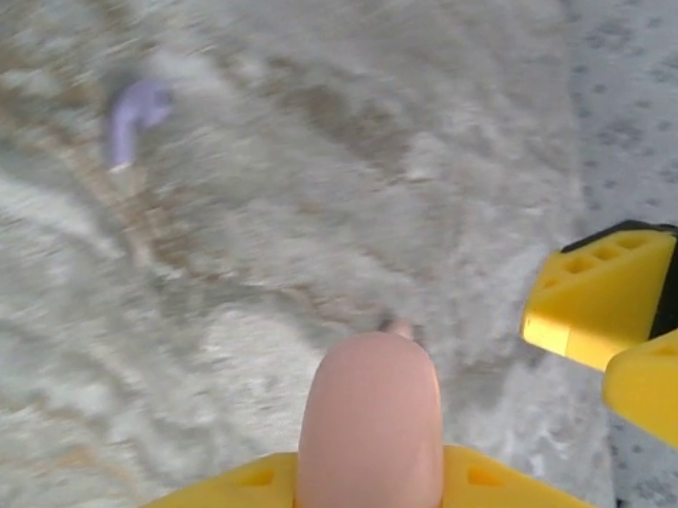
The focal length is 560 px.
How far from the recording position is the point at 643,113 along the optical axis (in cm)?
64.9

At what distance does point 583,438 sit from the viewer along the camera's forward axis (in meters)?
0.571

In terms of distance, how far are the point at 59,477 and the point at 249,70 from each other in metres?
0.170

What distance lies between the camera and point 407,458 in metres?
0.069

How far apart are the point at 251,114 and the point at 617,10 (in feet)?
1.939

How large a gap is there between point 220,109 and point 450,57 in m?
0.221

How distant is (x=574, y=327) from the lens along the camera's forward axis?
0.190 m

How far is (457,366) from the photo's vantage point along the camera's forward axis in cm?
36.9

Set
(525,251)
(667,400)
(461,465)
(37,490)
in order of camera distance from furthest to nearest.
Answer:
(525,251)
(37,490)
(667,400)
(461,465)

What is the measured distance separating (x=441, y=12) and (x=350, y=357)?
0.363 m

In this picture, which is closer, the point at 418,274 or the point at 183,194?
the point at 183,194

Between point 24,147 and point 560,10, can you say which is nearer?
point 24,147

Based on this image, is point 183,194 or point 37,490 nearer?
point 37,490

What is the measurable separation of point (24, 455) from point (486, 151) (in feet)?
1.187

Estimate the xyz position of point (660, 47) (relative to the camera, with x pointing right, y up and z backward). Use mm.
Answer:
(365, 234, -629)

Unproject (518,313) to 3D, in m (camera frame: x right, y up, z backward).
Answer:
(0.148, -0.049, -0.456)

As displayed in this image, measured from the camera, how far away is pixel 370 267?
301 millimetres

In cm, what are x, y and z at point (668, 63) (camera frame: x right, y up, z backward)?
(37.4, 21.6, -62.6)

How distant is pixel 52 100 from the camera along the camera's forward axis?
6.96 inches

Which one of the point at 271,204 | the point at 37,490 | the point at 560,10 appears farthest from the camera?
the point at 560,10

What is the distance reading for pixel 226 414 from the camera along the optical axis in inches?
8.60

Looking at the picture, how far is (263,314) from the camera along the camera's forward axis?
0.781 ft
